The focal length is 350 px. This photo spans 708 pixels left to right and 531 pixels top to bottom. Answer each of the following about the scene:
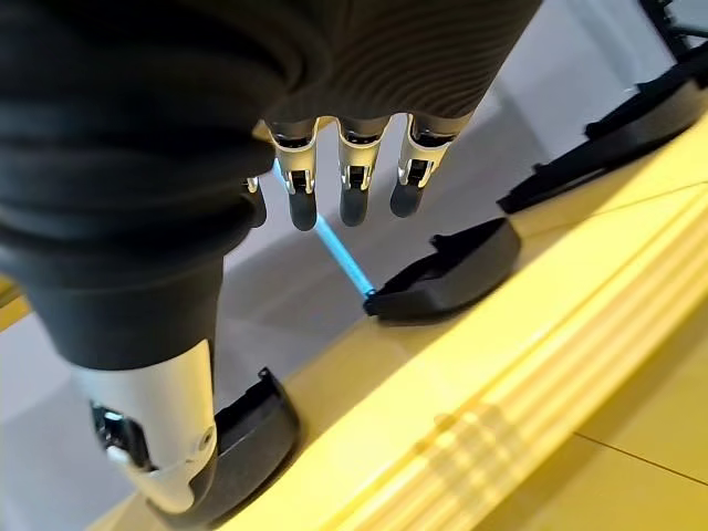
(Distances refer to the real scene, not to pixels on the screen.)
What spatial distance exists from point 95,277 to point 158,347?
0.018 meters

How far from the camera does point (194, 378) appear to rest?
74 millimetres

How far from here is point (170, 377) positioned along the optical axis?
0.229ft

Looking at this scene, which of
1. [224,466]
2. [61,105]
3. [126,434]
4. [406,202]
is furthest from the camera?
[224,466]

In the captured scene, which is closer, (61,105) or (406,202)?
(61,105)

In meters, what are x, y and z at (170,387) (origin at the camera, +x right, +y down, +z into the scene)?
(-0.034, 0.021, 0.071)

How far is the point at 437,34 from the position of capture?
0.066m

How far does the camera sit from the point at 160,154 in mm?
50

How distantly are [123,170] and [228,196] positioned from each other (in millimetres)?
16

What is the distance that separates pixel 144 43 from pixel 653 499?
49.8 centimetres

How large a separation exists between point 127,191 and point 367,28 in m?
0.050

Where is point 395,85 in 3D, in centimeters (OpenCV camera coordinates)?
(1.3, -4.4, 7.9)

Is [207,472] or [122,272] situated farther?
[207,472]

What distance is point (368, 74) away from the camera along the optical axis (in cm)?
7.4

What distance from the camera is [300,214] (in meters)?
0.203

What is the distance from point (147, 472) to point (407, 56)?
4.10 inches

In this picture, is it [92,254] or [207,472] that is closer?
[92,254]

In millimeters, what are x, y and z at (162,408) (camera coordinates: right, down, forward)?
(-36, 26, 72)

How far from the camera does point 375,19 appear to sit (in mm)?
61

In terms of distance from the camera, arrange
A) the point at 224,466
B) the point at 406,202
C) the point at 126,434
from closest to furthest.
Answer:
the point at 126,434
the point at 406,202
the point at 224,466

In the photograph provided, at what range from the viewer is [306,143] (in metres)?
0.165

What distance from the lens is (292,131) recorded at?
0.493ft
